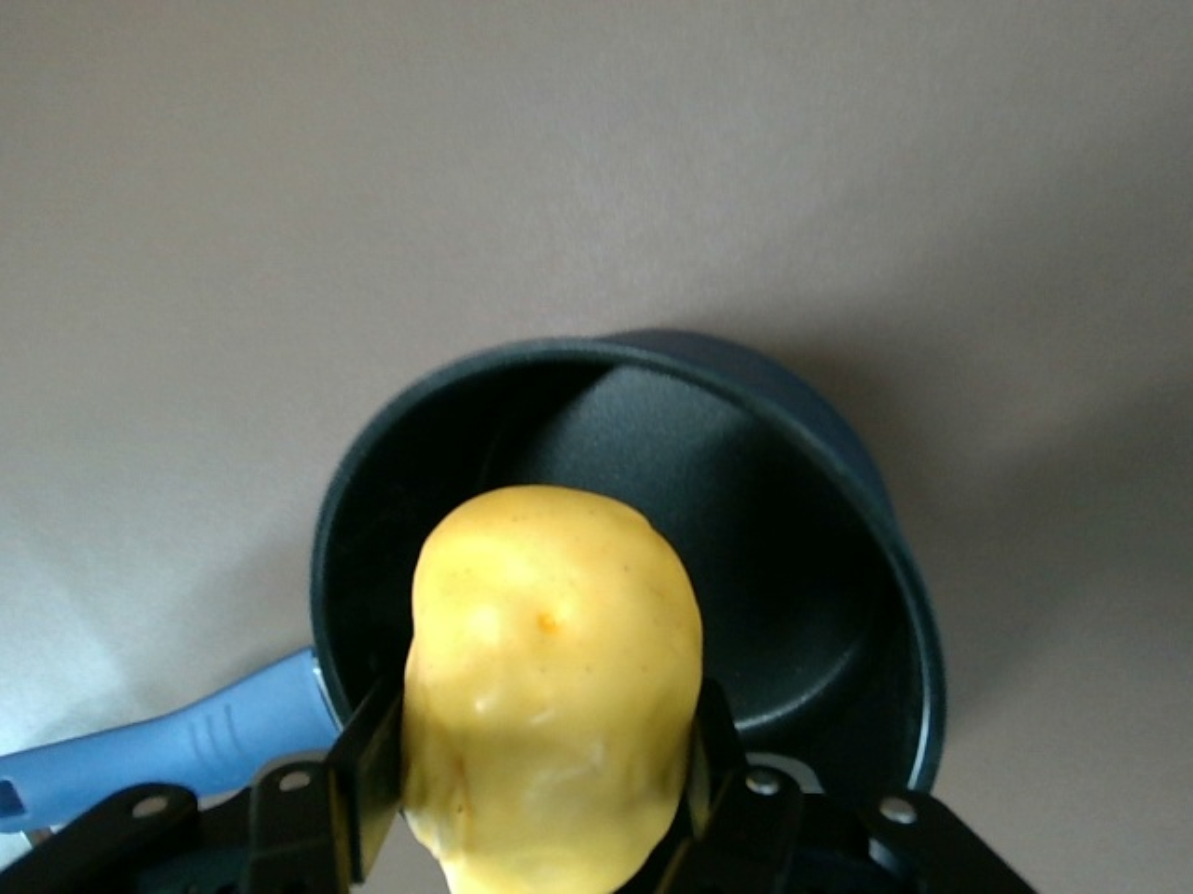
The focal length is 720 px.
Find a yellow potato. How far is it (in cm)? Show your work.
Location: (552, 665)
Edge pixels: (404, 685), (697, 699)
Size in pixels = sqrt((697 - 404)^2 + (699 - 685)^2) = 293 px
Real size: about 5.8 cm
Depth = focal length * real size / size in pixels = 720 * 5.8 / 293 = 14.3 cm
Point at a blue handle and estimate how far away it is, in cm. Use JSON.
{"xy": [209, 745], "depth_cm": 22.9}
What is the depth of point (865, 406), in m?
0.228
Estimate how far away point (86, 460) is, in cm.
35.4
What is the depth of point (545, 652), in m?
0.134
